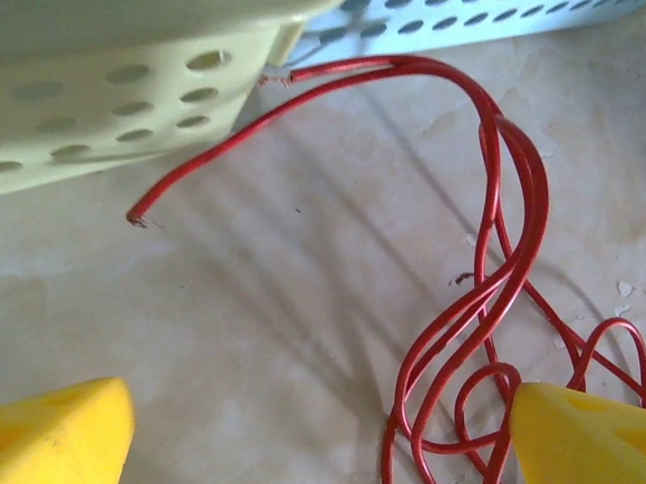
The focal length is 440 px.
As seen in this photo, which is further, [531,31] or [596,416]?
[531,31]

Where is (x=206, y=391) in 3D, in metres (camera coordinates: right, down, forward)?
(-0.033, 0.043, 0.124)

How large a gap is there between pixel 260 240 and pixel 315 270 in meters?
0.02

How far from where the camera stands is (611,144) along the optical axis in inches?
8.18

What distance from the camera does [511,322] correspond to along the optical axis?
0.550 feet

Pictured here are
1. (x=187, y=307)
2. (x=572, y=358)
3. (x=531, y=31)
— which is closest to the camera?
(x=187, y=307)

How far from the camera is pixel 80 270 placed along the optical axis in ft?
0.39

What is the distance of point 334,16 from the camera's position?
0.400 ft

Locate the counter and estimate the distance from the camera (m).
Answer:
[249, 329], 0.132 m

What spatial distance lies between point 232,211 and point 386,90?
7.7 centimetres

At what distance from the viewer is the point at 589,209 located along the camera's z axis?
195mm

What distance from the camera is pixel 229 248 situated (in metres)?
0.13

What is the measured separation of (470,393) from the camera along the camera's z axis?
0.15 m

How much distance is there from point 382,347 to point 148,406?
0.07 metres

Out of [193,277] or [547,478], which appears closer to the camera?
[547,478]

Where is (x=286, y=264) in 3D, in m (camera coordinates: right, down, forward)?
(-0.012, 0.007, 0.140)

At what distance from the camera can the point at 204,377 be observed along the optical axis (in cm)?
12.5

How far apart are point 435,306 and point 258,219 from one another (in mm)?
70
